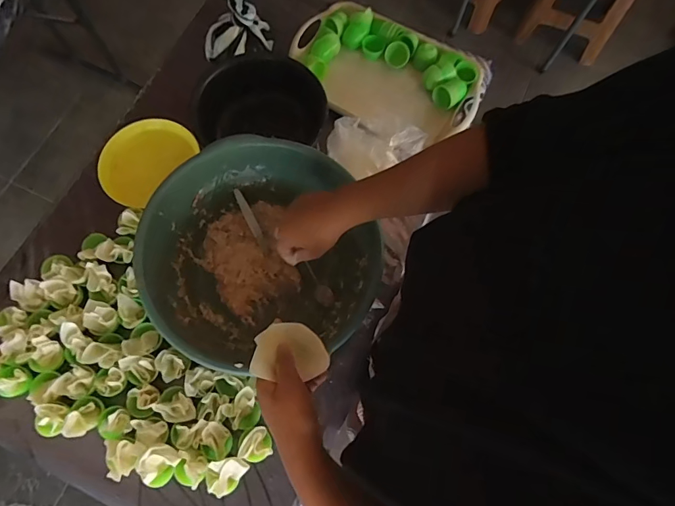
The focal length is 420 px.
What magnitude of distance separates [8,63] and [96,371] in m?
1.66

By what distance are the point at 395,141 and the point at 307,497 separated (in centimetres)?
54.9

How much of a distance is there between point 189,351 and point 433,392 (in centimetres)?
32.0

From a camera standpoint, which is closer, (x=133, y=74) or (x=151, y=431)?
(x=151, y=431)

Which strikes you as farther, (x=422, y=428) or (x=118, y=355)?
(x=118, y=355)

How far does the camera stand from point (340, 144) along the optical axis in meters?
0.71

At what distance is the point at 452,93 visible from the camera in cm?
81.6

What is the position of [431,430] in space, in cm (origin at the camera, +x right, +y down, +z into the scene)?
(11.5, 21.9, 52.4)

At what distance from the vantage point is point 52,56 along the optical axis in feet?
5.34

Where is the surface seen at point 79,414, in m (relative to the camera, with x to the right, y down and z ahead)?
(-0.375, 0.235, 0.604)

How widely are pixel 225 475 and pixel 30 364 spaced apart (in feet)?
1.12

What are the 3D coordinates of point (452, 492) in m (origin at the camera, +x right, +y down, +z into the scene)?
(0.129, 0.269, 0.478)

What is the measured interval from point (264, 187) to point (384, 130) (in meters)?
0.24

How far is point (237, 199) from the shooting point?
2.337 feet

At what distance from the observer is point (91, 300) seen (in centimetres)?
64.8

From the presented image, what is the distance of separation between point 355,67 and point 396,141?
0.23m

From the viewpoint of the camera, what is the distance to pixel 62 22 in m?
1.40

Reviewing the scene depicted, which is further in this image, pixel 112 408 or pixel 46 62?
pixel 46 62

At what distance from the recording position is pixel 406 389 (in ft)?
1.81

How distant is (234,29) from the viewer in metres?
0.80

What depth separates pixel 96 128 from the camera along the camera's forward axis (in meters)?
1.78

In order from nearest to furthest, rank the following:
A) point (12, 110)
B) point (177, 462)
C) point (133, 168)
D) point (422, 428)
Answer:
point (422, 428) < point (177, 462) < point (133, 168) < point (12, 110)

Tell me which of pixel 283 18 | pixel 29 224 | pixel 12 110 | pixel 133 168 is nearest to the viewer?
pixel 133 168
